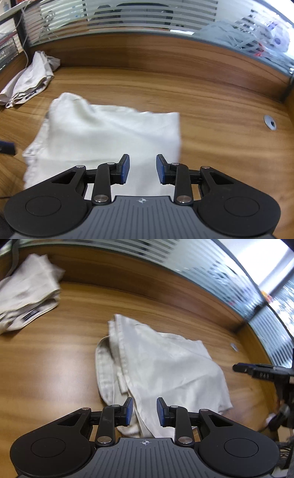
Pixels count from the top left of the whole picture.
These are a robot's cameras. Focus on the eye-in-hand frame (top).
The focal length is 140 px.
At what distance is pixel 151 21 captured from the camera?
0.357m

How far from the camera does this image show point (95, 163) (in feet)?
0.842

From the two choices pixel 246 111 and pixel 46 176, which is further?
pixel 246 111

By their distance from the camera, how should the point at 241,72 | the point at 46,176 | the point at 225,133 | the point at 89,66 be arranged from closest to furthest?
the point at 46,176 → the point at 225,133 → the point at 241,72 → the point at 89,66

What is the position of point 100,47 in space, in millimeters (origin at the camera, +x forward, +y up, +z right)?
(442, 255, -161)

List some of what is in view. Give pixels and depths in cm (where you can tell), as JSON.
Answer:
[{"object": "metal grommet", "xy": [270, 122]}, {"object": "wooden back panel", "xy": [146, 52], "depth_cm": 43.4}]

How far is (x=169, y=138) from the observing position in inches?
11.63

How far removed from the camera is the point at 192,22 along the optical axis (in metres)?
0.333

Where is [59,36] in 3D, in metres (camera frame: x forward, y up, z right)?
(0.417, 0.342, -0.345)

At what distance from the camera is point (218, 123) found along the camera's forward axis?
13.14 inches

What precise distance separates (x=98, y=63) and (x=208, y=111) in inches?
16.64

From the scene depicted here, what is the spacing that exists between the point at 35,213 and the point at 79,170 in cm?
4.6

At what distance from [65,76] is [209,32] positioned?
52.7cm

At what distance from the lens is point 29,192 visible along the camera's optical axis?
45mm

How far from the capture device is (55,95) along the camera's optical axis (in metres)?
0.401

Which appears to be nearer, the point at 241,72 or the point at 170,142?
the point at 170,142

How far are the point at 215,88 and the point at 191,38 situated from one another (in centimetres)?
17.6

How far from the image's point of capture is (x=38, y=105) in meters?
0.373
